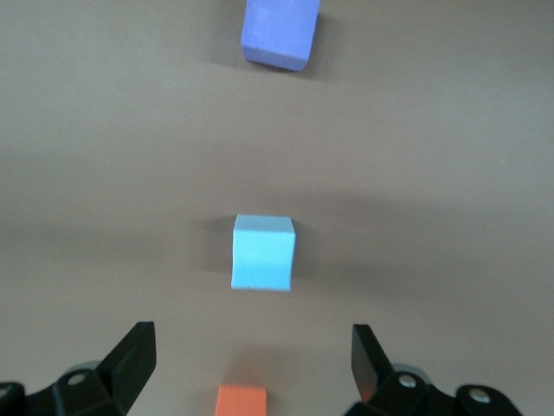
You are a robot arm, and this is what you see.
the blue block less than 9 centimetres from the end effector fingertips
(Y/N)
N.
